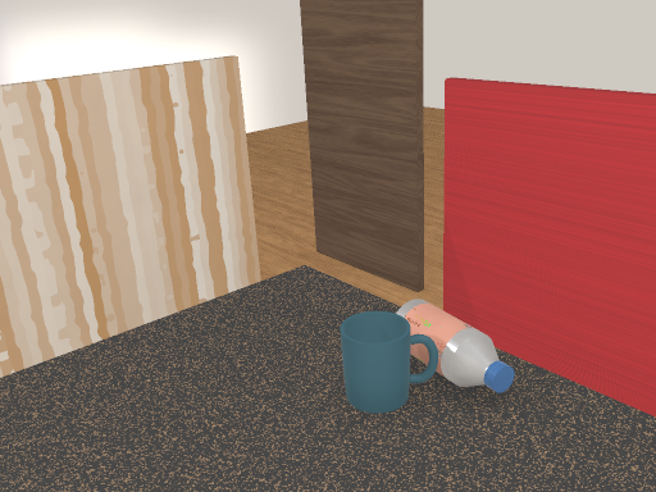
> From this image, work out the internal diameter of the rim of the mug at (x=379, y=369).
6.7 cm.
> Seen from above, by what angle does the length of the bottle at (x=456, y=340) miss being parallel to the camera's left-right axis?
59 degrees.
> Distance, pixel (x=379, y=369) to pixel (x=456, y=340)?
9.5 cm.
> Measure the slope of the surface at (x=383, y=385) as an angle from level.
88 degrees.
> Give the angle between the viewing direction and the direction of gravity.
69 degrees.
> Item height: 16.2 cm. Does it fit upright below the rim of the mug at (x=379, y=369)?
No.
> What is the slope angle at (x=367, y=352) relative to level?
89 degrees.
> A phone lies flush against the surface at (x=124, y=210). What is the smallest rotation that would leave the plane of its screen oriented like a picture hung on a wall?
0 degrees.
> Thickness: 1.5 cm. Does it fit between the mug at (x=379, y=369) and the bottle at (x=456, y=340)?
No.
